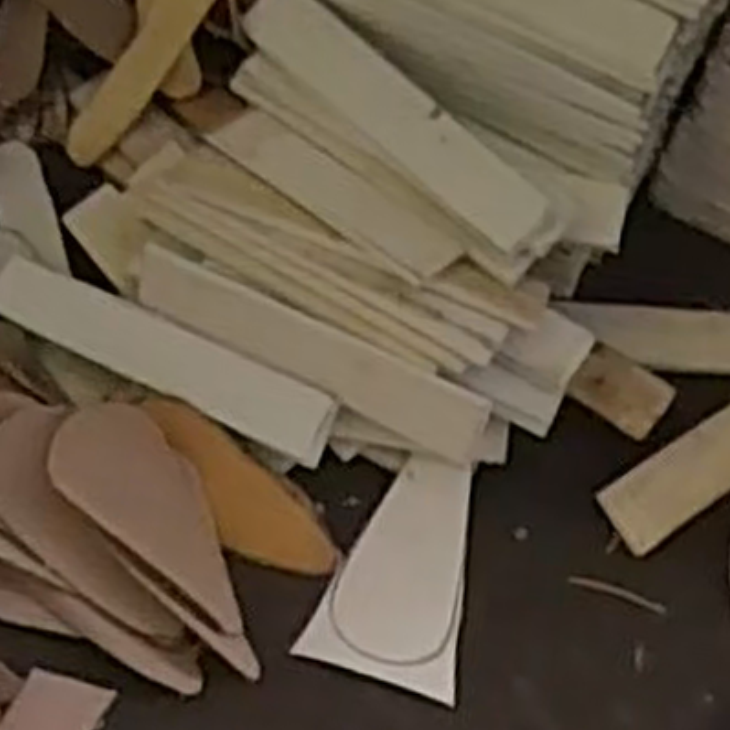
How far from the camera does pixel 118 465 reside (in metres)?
0.379

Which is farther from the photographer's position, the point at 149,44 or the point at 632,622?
the point at 149,44

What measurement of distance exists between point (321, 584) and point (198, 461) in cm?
4.7

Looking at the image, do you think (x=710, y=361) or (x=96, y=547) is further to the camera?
(x=710, y=361)

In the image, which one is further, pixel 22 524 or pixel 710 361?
pixel 710 361

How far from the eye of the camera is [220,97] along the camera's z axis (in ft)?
1.452

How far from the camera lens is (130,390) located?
0.399m

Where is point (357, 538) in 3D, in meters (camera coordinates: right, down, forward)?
(-0.002, 0.048, 0.391)

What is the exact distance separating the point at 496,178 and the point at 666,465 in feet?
0.316

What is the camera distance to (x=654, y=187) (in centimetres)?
45.8

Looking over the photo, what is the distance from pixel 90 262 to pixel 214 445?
0.248 feet

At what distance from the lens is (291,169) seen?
399 millimetres

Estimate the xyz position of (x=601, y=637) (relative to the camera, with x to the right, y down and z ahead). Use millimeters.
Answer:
(64, 74, 388)

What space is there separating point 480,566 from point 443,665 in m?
0.030

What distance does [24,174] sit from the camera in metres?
0.427

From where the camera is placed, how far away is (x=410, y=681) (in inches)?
14.74

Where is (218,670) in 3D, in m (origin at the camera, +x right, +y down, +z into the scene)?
(-0.038, 0.079, 0.367)

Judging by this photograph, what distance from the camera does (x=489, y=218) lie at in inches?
15.27

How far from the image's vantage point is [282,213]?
393 millimetres

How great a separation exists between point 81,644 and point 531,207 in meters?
0.168

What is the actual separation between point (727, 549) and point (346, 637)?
0.110 metres
